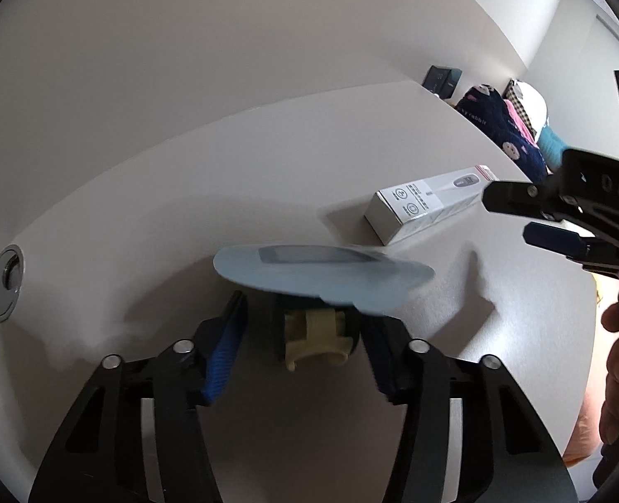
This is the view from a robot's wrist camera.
Q: depth of pixel (236,330)
I need it in cm. Answer in JSON.
A: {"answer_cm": 10.1}
Q: How far away does pixel (210,225) sit from the point where this was shot, in cm? Answer in JSON.
A: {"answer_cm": 14.6}
Q: Which of the two, pixel (393,398) or pixel (201,162), is further from the camera? Answer in JSON.
A: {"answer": "pixel (201,162)"}
Q: Say which is nearer to the lens: pixel (219,371) or pixel (218,402). Answer in JSON.
A: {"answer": "pixel (219,371)"}
Q: What distance separates pixel (393,398) from pixel (218,402), in cm? Answer in JSON.
A: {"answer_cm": 8.2}
